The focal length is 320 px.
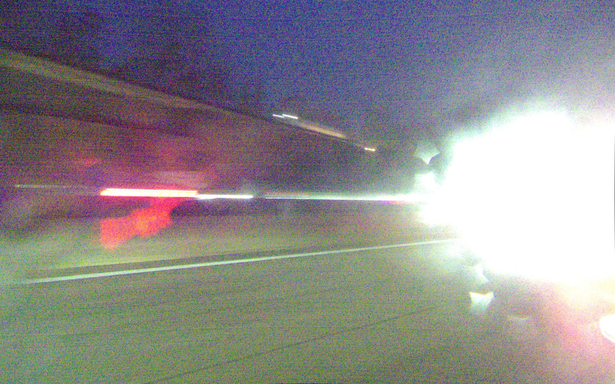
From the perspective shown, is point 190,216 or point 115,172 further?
point 115,172

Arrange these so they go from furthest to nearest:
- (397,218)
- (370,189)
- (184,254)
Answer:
(370,189), (397,218), (184,254)

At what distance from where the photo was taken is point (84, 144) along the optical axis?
1947 cm

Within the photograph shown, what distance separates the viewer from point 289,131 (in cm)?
3327

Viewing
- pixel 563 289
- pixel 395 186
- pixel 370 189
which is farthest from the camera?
pixel 395 186

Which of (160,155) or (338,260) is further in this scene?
(160,155)

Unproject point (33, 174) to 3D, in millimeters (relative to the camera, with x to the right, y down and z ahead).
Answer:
(-16067, -1077, 18303)

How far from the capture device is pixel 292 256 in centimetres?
772

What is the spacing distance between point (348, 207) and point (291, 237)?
346 centimetres

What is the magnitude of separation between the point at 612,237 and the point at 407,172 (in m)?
30.5

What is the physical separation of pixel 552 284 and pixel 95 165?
905 inches

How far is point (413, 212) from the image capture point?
12.2m

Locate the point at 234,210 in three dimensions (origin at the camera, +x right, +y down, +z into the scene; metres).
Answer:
(-2.04, 0.42, 8.56)

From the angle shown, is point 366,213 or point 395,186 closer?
point 366,213

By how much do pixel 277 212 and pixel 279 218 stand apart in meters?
0.17

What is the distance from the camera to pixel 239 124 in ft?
90.5

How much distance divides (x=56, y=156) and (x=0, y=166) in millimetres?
2517

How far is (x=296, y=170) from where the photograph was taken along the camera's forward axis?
31.9 m

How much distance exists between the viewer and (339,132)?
5306 centimetres

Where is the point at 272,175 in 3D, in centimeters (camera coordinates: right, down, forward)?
(-357, -170, 3010)

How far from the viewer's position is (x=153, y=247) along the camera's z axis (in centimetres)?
698

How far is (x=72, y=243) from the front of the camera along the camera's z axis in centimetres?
632

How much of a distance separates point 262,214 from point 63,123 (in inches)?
690
